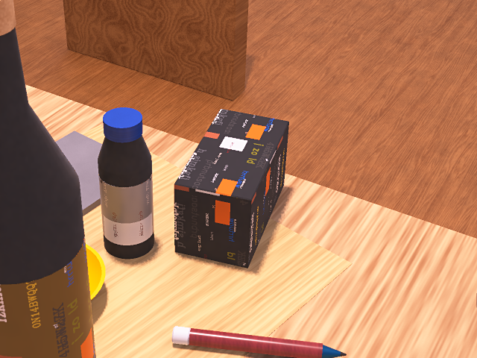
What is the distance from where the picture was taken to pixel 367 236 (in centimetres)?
73.2

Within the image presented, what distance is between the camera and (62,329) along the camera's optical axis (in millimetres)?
487

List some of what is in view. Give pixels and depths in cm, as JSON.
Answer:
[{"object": "box", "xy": [230, 188], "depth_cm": 66.1}]

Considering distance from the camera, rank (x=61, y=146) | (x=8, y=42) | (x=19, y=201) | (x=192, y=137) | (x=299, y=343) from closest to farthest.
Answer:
(x=8, y=42) < (x=19, y=201) < (x=299, y=343) < (x=61, y=146) < (x=192, y=137)

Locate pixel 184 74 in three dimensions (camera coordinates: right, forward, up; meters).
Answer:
(-0.139, 2.153, 0.267)

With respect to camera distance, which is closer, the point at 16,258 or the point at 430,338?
the point at 16,258

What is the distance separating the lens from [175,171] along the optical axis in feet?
2.62

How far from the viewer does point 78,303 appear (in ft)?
1.61

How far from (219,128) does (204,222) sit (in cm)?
9.6

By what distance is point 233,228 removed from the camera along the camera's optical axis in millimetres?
671

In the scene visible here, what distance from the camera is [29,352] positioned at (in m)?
0.48

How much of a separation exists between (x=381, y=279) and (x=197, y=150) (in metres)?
0.19

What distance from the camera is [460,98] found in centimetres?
217.3

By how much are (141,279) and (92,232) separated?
7.5 centimetres

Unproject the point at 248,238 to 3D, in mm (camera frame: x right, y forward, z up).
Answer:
(8, 672, -47)

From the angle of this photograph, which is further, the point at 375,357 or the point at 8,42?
the point at 375,357

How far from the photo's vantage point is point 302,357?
0.61m

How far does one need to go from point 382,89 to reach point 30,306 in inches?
71.92
